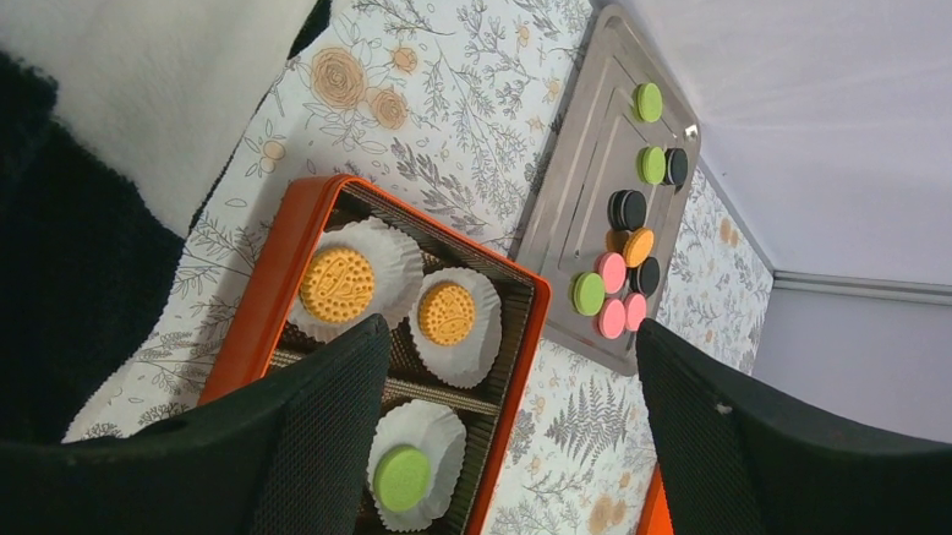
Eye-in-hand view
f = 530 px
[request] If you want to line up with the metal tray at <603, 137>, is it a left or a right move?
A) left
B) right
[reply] B)
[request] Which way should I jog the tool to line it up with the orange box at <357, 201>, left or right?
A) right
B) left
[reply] B)
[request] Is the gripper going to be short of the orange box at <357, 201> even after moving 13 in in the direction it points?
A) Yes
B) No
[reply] B)
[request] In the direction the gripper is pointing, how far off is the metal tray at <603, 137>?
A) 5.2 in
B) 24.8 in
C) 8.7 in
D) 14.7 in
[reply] D)
